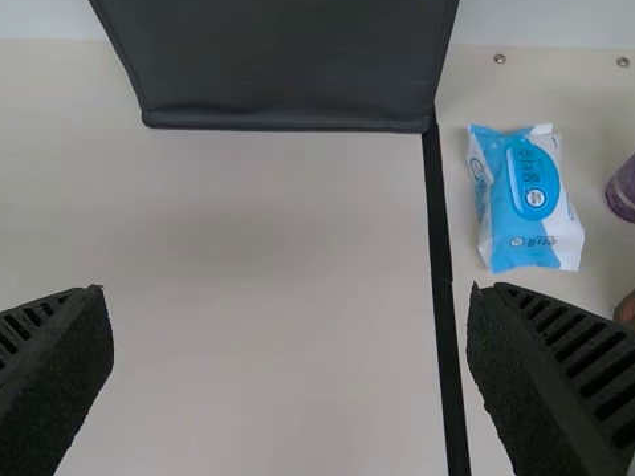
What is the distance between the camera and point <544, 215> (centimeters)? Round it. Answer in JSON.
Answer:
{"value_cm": 44}
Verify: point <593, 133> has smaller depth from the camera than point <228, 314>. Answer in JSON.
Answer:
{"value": false}
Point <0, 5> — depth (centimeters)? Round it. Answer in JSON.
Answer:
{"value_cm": 57}
